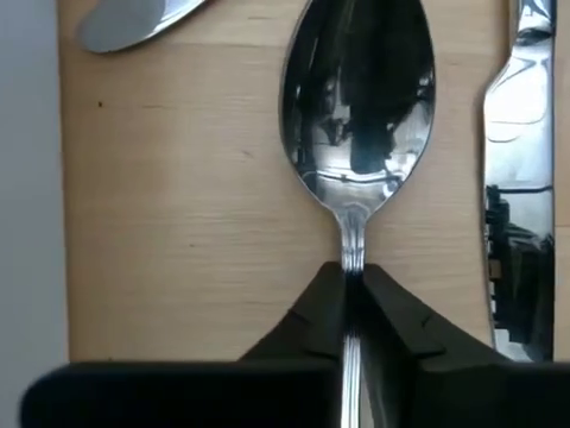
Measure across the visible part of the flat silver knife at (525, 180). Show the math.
Physical size: about 2.0 cm
Edge pixels: (482, 180), (552, 180)
Size in pixels = 552 - 482 = 70 px
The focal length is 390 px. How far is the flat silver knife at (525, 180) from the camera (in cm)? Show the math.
Depth = focal length * physical size / size in pixels = 390 * 2.0 / 70 = 11.1 cm
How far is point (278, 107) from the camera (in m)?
0.098
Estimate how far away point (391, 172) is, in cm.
9.6
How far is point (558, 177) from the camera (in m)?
0.106
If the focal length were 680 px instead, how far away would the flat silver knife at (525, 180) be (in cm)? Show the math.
Depth = focal length * physical size / size in pixels = 680 * 2.0 / 70 = 19.4 cm
